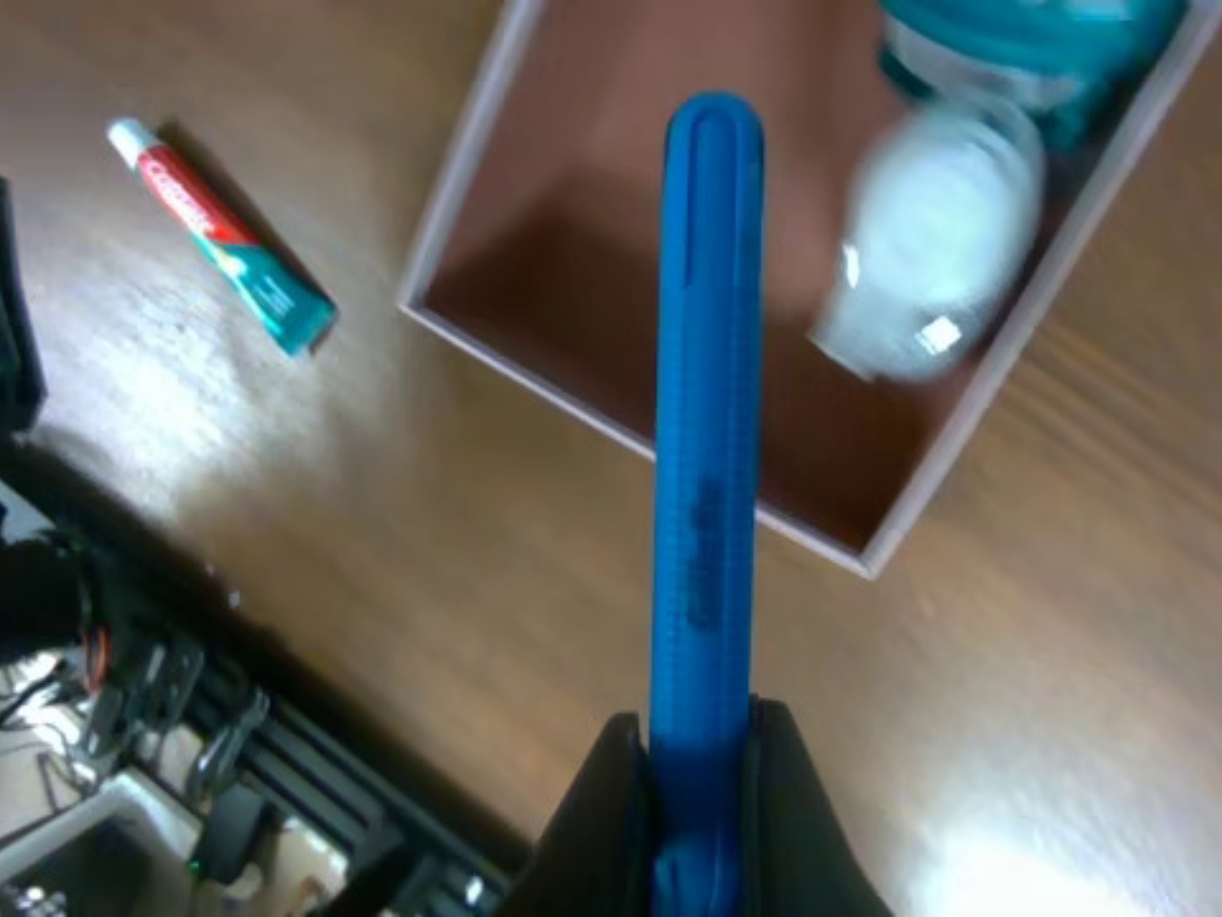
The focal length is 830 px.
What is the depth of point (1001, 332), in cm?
25.0
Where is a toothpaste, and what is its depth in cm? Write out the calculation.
Position in the image: (296, 314)
Edges: (110, 129), (319, 338)
Size in pixels = √((319 − 110)² + (338 − 129)²) = 296 px
Physical size ≈ 15.5 cm
Depth = focal length × physical size / size in pixels = 830 × 15.5 / 296 = 43.5 cm
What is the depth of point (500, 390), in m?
0.394
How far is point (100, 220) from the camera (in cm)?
44.9
